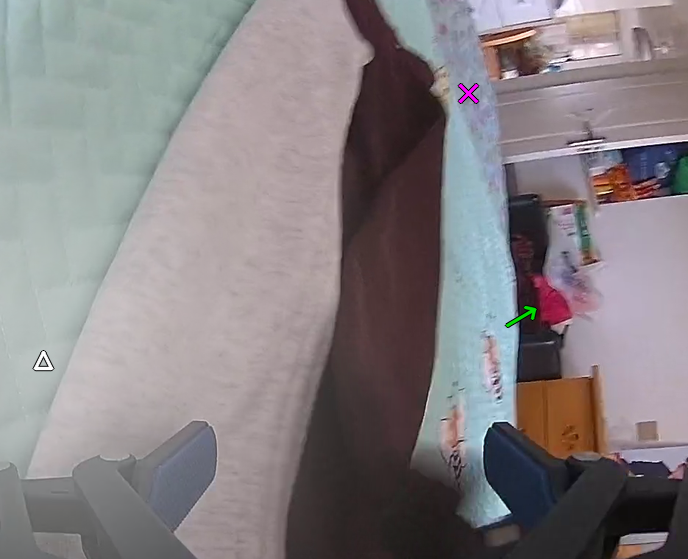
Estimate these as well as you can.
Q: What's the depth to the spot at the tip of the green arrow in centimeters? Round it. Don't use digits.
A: one hundred ninety-four centimetres
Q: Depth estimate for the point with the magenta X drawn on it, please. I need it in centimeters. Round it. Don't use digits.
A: one hundred ten centimetres
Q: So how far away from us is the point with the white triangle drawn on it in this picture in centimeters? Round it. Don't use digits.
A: fourteen centimetres
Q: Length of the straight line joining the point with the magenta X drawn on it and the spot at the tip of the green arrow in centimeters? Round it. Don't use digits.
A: one hundred seven centimetres
